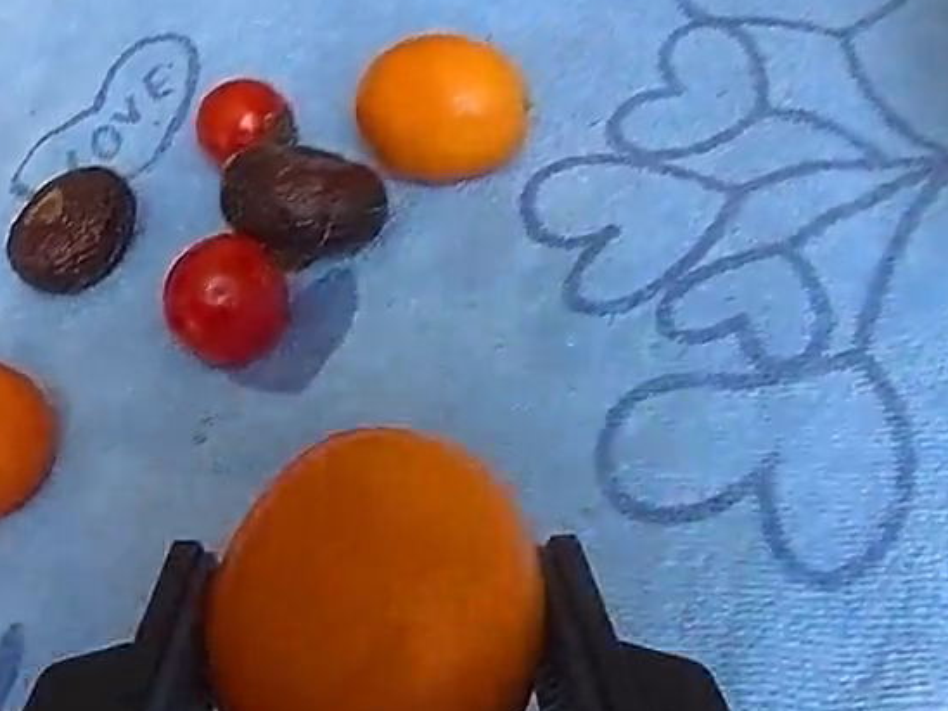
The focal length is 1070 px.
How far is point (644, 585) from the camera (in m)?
0.176
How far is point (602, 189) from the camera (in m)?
0.246
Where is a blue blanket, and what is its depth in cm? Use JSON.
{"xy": [812, 315], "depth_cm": 20.2}
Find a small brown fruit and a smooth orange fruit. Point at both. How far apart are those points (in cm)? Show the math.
Small brown fruit: pixel (71, 229), depth ≈ 26.9 cm
Smooth orange fruit: pixel (379, 604), depth ≈ 9.9 cm
Gap in the image plane ≈ 9.2 cm
Depth gap = 26.9 - 9.9 = 17.0 cm
Straight-line distance = sqrt(gap in the image plane^2 + depth gap^2) = sqrt(9.2^2 + 17.0^2) = 19.3 cm
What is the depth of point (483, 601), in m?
0.101
